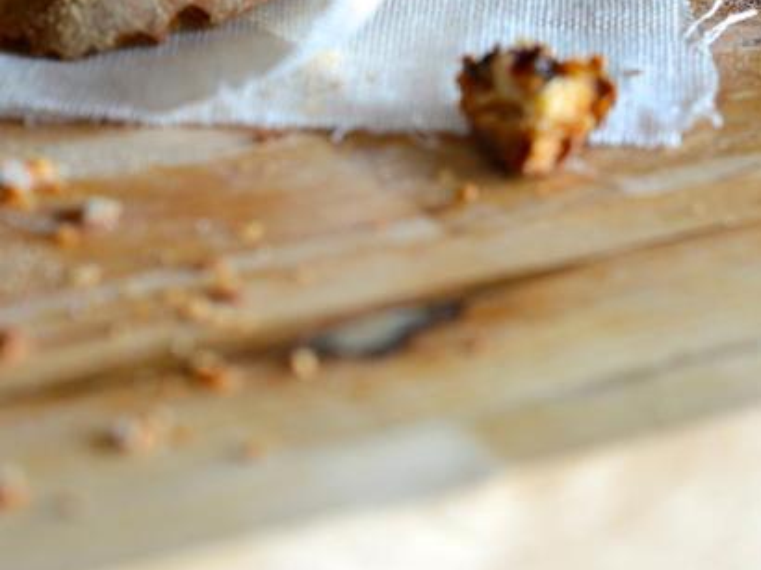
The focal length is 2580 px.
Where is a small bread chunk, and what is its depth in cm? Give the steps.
Pixel: (533, 104)
Endpoints: (461, 104), (609, 106)
Span in pixels = sqrt((609 - 461)^2 + (106 - 104)^2) = 148 px
True span: about 2.7 cm
Depth = focal length * true span / span in pixels = 2580 * 2.7 / 148 = 47.1 cm
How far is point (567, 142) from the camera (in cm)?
46.2
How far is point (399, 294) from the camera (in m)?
0.435
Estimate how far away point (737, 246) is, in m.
0.447
